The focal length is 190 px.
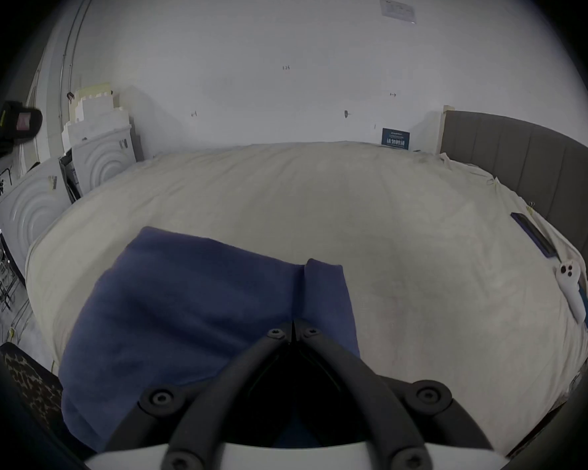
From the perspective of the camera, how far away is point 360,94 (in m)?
0.82

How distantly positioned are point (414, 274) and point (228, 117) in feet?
4.14

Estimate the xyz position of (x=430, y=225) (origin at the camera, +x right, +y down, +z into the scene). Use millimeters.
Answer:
(207, -16, 238)

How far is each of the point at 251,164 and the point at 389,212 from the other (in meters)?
0.40

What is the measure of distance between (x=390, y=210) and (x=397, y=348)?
0.714 ft

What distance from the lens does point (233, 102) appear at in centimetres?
94.0

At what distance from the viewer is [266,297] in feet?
0.43

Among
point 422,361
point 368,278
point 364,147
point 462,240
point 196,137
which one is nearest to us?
point 422,361

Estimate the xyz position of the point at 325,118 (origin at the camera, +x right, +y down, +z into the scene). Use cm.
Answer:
(18.0, -67.1, 93.6)

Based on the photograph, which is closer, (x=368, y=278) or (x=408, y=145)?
(x=368, y=278)

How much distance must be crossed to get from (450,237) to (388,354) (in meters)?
0.21

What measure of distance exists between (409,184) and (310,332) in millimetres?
411

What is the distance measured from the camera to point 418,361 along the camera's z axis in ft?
0.33

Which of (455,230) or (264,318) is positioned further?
(455,230)

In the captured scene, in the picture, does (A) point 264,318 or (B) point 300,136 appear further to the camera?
(B) point 300,136

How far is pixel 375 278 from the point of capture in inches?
6.69

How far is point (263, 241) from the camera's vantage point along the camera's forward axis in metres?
0.22

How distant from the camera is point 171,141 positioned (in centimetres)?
111.8

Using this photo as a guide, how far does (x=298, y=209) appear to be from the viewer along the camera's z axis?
0.914 feet

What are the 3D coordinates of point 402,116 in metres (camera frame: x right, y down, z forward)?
(0.630, -0.700, 0.837)

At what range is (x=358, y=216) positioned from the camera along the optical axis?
10.22 inches

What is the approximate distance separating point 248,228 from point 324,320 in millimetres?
166

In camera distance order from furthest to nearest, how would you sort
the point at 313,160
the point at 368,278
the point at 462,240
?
1. the point at 313,160
2. the point at 462,240
3. the point at 368,278
